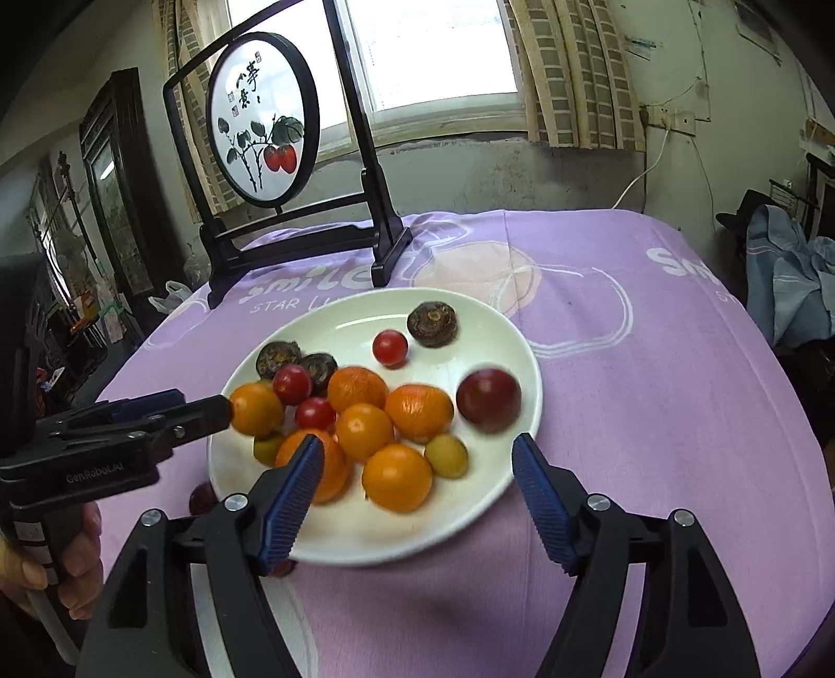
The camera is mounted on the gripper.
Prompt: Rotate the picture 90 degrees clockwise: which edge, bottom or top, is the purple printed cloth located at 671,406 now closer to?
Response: bottom

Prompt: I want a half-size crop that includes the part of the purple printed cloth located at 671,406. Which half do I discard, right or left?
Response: left

